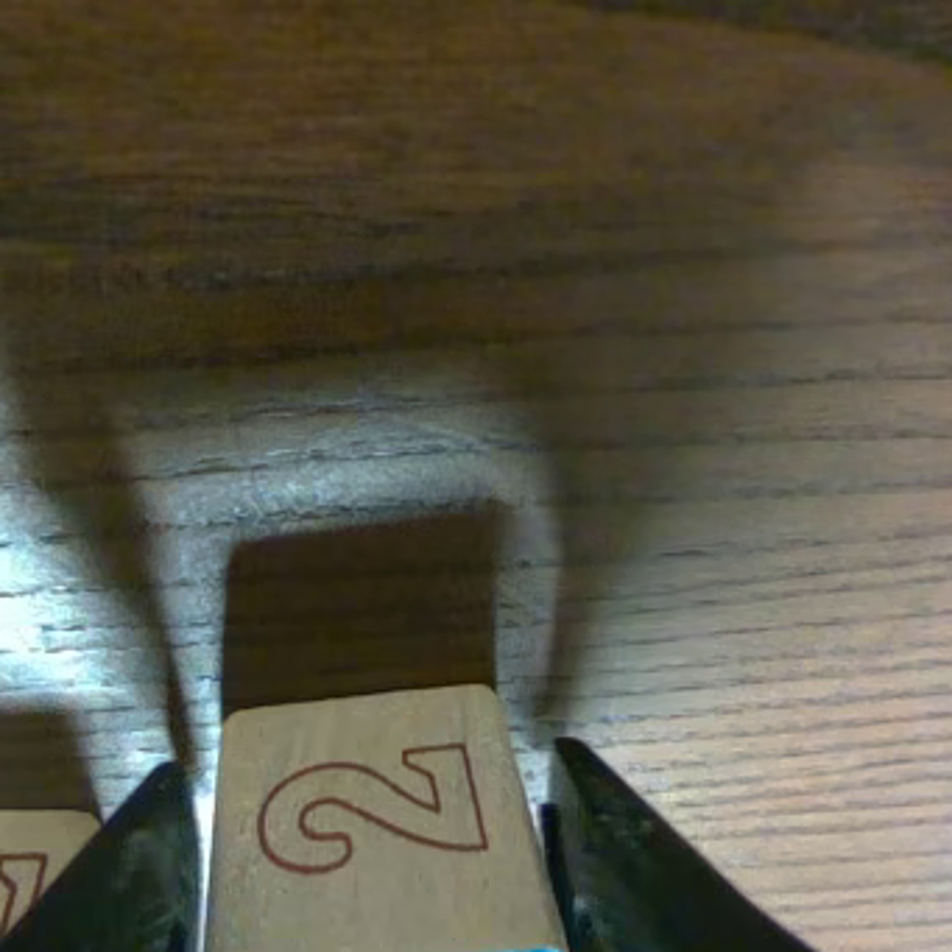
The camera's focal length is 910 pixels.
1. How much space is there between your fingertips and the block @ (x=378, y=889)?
1.9 cm
